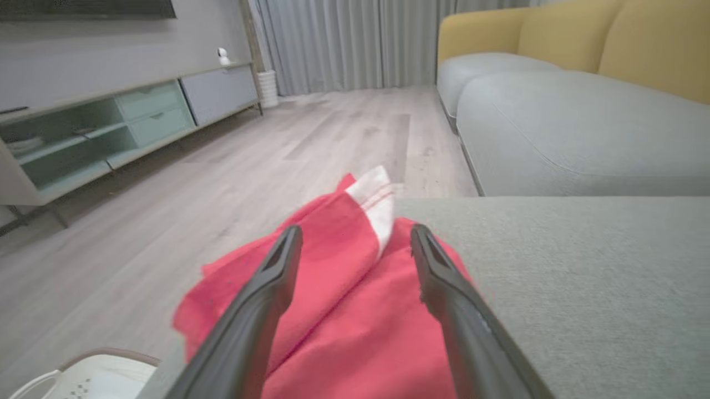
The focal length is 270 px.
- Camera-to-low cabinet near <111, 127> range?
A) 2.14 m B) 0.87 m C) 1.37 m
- C
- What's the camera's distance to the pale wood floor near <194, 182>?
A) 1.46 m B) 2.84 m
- A
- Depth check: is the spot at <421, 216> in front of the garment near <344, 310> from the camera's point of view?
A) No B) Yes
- A
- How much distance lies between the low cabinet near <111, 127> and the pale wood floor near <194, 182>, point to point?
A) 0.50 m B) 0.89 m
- A
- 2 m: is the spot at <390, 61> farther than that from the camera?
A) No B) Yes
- B
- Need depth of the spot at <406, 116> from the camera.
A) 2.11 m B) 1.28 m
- A
